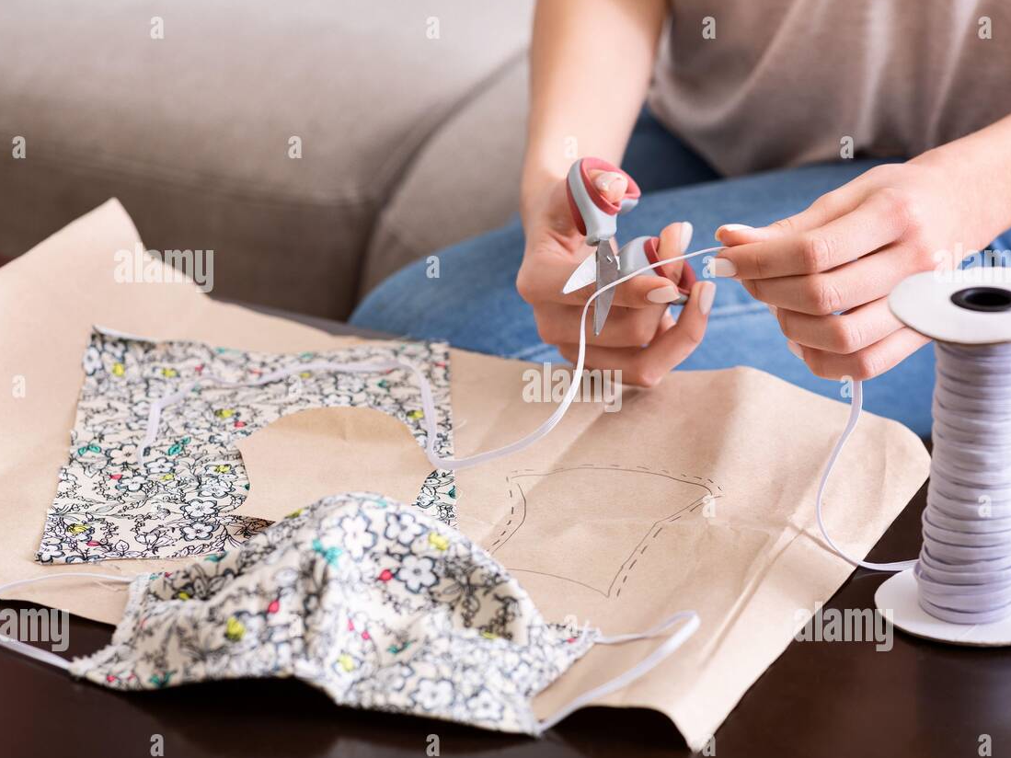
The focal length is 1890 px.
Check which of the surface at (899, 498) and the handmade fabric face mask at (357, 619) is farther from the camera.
the surface at (899, 498)
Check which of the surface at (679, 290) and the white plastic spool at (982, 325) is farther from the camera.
the surface at (679, 290)
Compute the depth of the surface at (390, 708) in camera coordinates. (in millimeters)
714 mm
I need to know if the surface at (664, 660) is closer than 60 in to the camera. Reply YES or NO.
YES
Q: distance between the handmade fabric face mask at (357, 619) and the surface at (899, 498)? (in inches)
10.2 in
